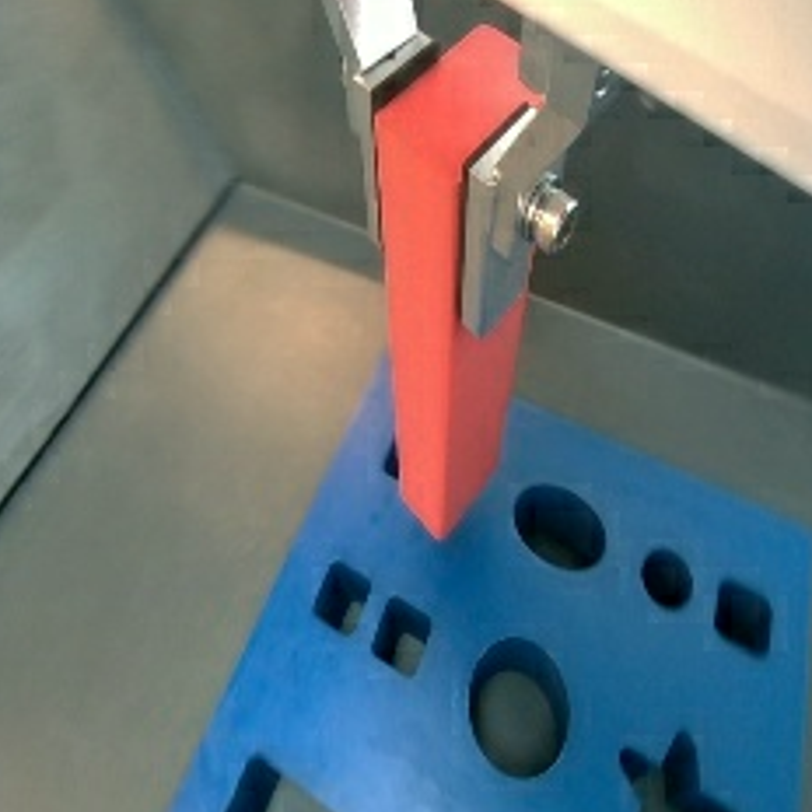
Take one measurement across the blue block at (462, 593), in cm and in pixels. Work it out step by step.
Real span: about 24.9 cm
Edges: (274, 593), (810, 593)
Span in pixels = 810 - 274 = 536 px
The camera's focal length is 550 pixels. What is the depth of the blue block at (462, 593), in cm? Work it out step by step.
Distance = focal length * real span / span in pixels = 550 * 24.9 / 536 = 25.6 cm
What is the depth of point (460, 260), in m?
0.136
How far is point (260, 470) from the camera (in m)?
0.356
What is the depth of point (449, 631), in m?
0.252
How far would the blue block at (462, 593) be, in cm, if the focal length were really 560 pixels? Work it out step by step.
Distance = focal length * real span / span in pixels = 560 * 24.9 / 536 = 26.0 cm
